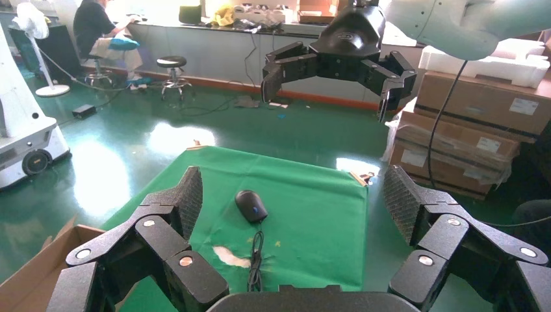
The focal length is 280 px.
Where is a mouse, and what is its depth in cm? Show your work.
Location: (251, 205)
Opposite edges: (240, 212), (261, 200)
Size in the image = sqrt((261 - 240)**2 + (212 - 200)**2) = 24 px
Actual size ~ 6.0 cm
Depth = focal length * actual size / size in the image = 280 * 6.0 / 24 = 70.0 cm
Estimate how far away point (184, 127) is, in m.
2.707
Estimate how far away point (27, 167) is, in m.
2.041
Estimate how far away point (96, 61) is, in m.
3.426
